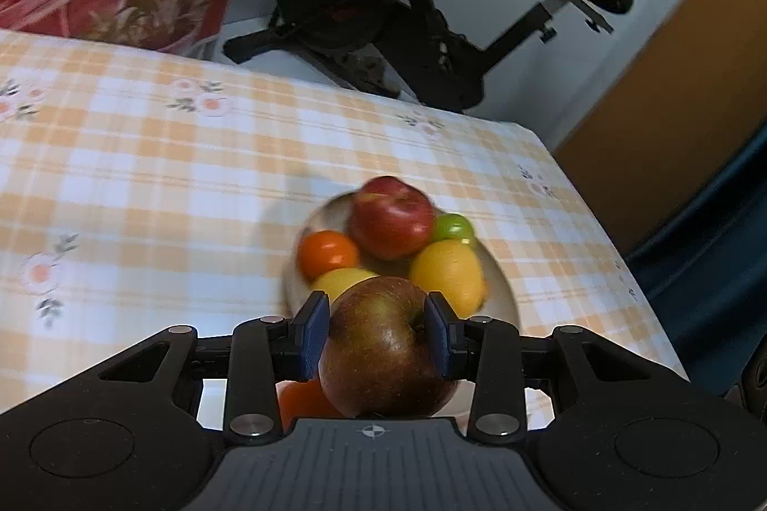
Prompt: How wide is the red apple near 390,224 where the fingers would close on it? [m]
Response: 0.061

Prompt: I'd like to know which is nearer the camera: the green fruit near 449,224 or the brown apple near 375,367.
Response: brown apple

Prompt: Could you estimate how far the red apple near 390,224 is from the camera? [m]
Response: 0.295

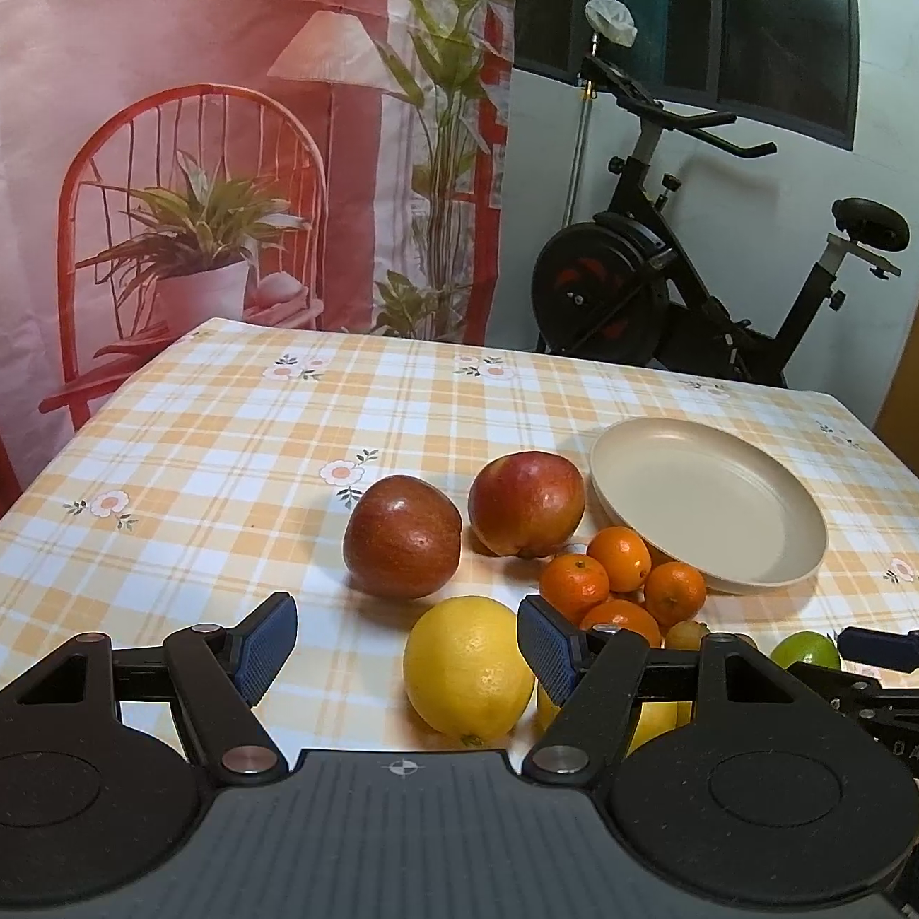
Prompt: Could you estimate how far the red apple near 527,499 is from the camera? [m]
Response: 0.278

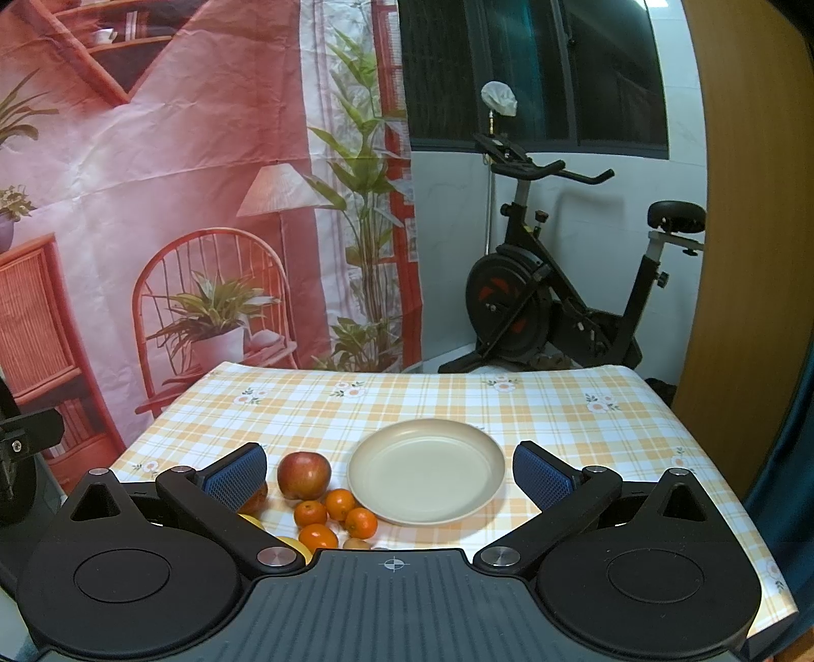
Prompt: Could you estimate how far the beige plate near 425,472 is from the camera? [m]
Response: 0.466

